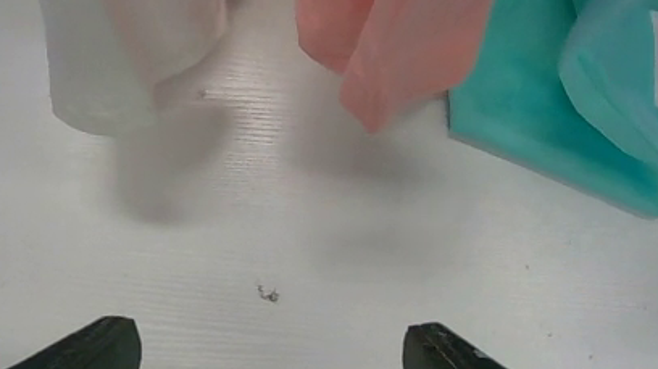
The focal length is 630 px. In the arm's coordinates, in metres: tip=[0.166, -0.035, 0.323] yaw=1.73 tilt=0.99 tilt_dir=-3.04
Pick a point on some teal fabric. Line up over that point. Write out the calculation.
Teal fabric: pixel (583, 126)
Going straight down, the gripper lands at: (253, 326)
Offset right in the picture ≈ 0.251 m
Offset up in the picture ≈ 0.152 m
Picture right, in the arm's axes = (cos(yaw), sin(yaw)) = (cos(1.73), sin(1.73)) = (-0.159, 0.987)
Picture up, in the arm's axes = (-sin(yaw), cos(yaw)) = (-0.987, -0.159)
Move = offset right · picture right + offset up · picture up = 0.251 · (-0.159, 0.987) + 0.152 · (-0.987, -0.159) = (-0.190, 0.224) m
Target = tip + move = (0.166, -0.035) + (-0.190, 0.224) = (-0.024, 0.189) m
Distance to move = √((-0.190)² + 0.224²) = 0.294 m
Lined up before the move (within 0.02 m)? 0.294 ≥ 0.02, so no
